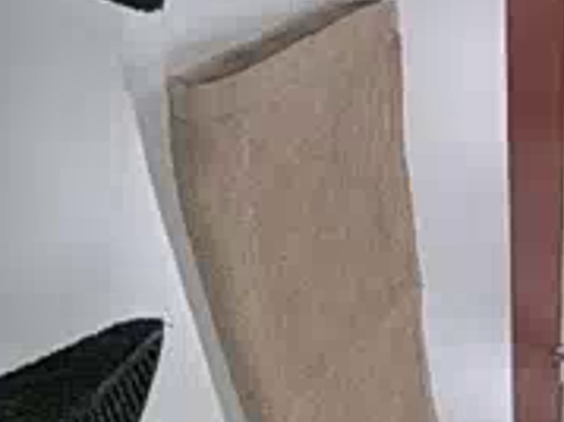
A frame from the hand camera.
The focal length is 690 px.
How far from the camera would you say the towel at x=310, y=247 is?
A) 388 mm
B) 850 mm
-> A
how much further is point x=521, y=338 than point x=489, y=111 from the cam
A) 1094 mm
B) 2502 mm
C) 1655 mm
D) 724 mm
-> B
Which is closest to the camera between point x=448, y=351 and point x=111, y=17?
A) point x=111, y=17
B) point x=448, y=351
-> A
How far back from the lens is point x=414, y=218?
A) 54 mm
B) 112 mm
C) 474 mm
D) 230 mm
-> C
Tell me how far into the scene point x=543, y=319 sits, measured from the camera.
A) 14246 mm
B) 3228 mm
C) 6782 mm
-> B
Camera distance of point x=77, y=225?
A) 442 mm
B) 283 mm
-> B
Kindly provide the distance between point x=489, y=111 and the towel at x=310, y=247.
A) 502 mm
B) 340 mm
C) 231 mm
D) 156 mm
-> C
